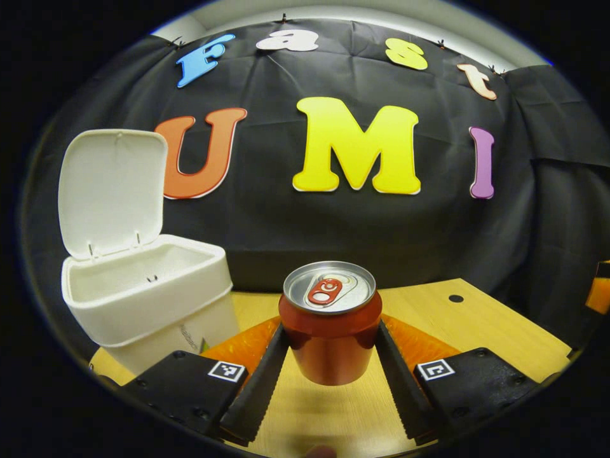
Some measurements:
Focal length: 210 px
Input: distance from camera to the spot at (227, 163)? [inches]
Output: ~18.3 in
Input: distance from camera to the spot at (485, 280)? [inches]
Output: ~21.8 in
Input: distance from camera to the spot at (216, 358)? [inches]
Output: ~3.1 in
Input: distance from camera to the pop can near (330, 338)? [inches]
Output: ~3.6 in
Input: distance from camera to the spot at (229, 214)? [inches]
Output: ~19.2 in
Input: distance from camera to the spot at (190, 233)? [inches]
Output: ~19.4 in
